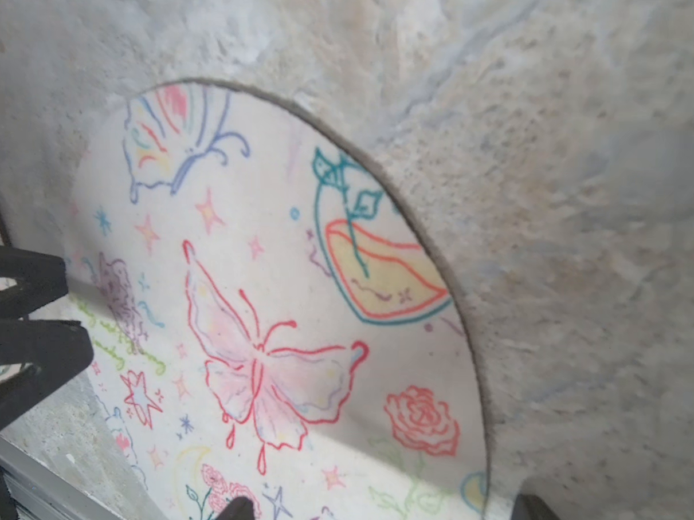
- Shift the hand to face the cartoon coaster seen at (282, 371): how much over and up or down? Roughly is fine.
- 0.03 m to the left / 0.01 m up.
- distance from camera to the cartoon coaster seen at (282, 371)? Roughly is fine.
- 0.12 m.
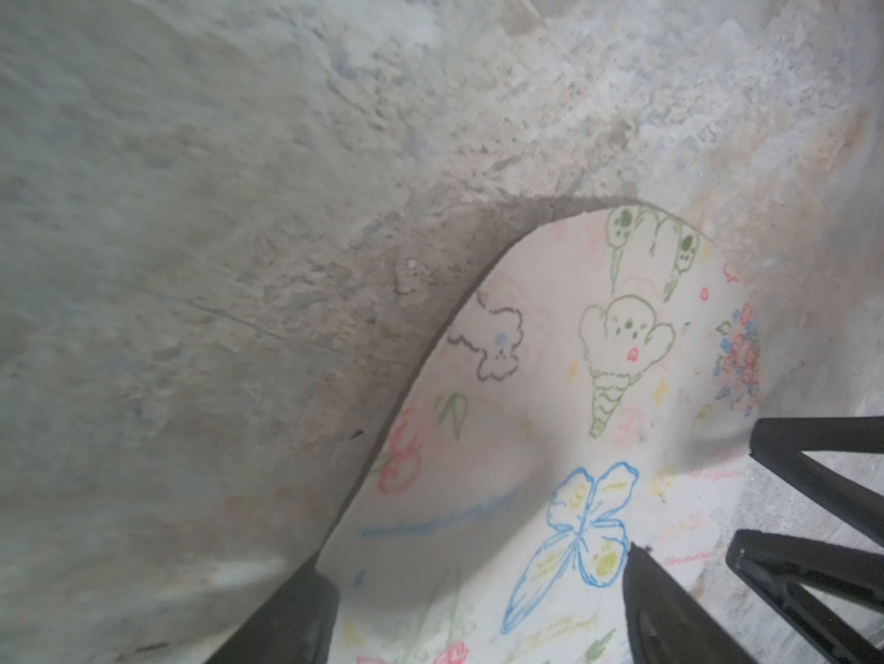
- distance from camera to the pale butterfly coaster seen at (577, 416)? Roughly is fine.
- 0.11 m.
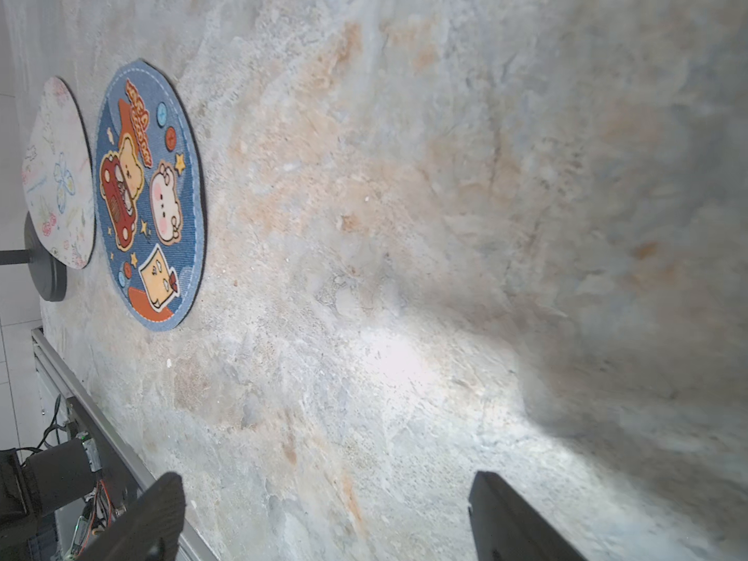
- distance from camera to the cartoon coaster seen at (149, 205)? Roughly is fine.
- 0.26 m.
